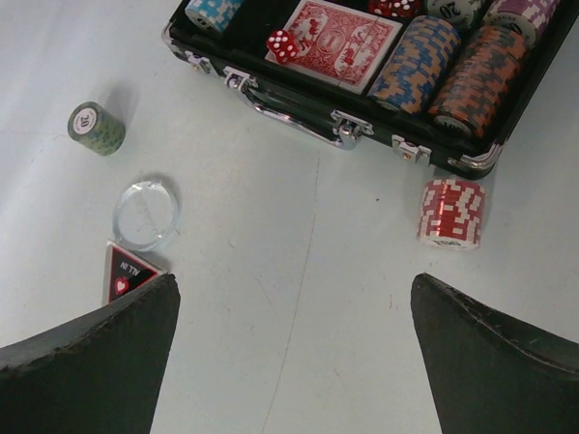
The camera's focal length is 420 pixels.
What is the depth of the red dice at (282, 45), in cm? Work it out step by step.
Actual size ~ 2.4 cm
Opposite edges: (273, 32), (292, 59)
Apparent size = sqrt((292 - 273)**2 + (59 - 32)**2) = 33 px
Depth = focal length * actual size / apparent size = 420 * 2.4 / 33 = 30.5 cm
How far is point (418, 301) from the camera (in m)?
0.14
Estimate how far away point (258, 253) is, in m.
0.33
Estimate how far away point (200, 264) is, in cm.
34.6
